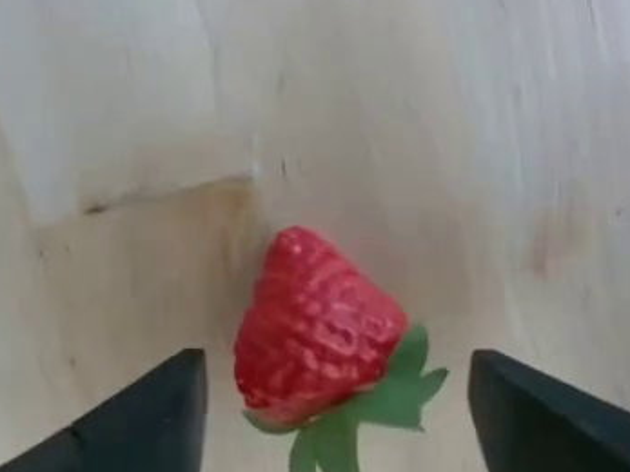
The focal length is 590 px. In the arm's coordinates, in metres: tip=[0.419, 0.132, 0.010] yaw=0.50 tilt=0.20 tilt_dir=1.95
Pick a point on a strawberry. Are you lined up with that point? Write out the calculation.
Strawberry: at (331, 347)
Where the gripper would land: (356, 375)
Gap right in the image ≈ -0.006 m
Gap up in the image ≈ 0.010 m
Image right, in the arm's axes = (cos(yaw), sin(yaw)) = (cos(0.50), sin(0.50)) = (0.878, 0.479)
Image up, in the arm's axes = (-sin(yaw), cos(yaw)) = (-0.479, 0.878)
Move = gap right * image right + gap up * image up = -0.006 * (0.878, 0.479) + 0.010 * (-0.479, 0.878) = (-0.010, 0.006) m
Goal = tip + move = (0.419, 0.132) + (-0.010, 0.006) = (0.409, 0.138) m
Distance to move = sqrt((-0.010)^2 + 0.006^2) = 0.012 m
Lined up (within 0.02 m)? 0.012 < 0.02, so yes
